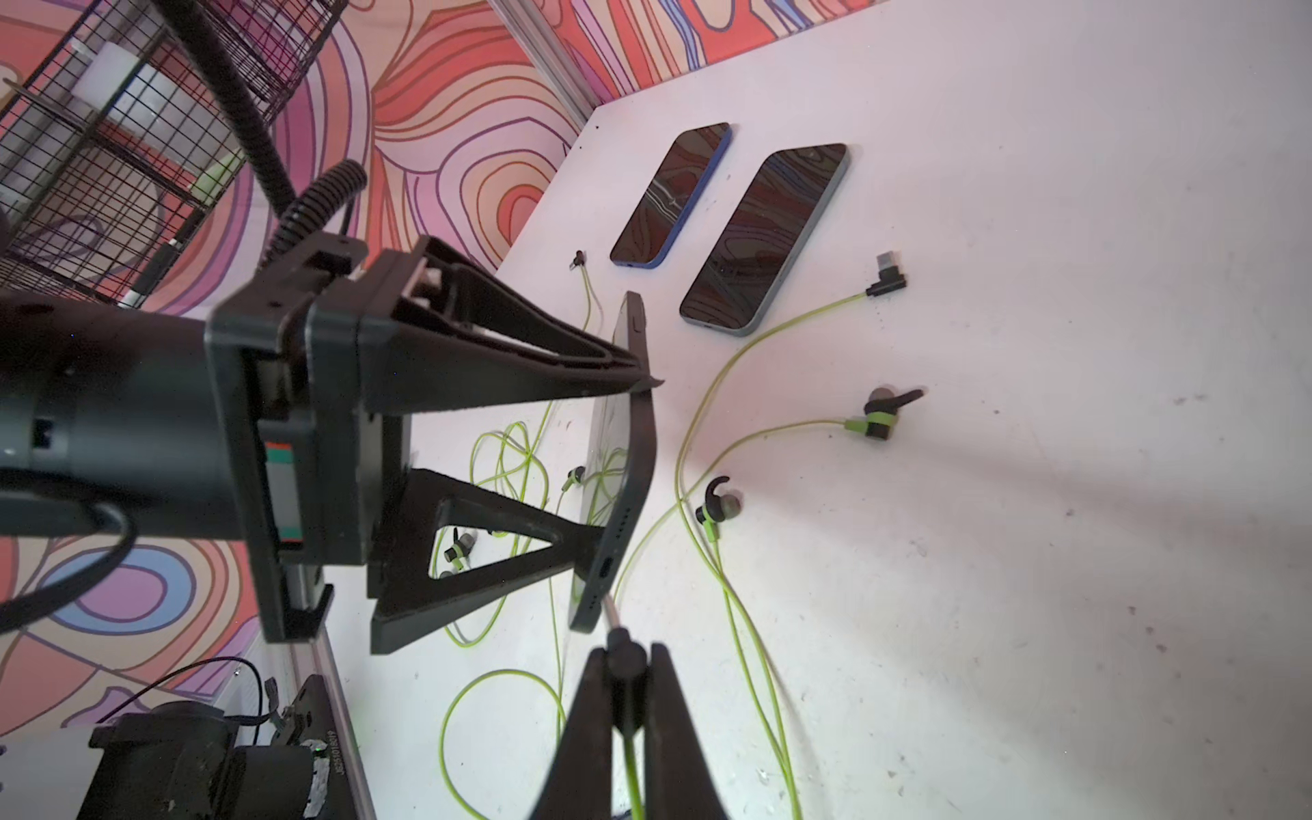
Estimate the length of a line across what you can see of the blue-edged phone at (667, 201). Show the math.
Real size ≈ 15.4 cm
Endpoints: (630, 266), (711, 125)
Size in the image = √((711 − 630)² + (266 − 125)²) = 163 px
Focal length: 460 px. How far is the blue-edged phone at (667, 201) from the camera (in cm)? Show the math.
Depth = focal length × real size ÷ size in the image = 460 × 15.4 ÷ 163 = 43.5 cm
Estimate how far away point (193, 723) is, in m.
0.307
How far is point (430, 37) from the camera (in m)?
0.582
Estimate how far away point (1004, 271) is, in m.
0.233
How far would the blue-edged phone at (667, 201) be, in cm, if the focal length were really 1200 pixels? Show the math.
Depth = focal length × real size ÷ size in the image = 1200 × 15.4 ÷ 163 = 113.4 cm
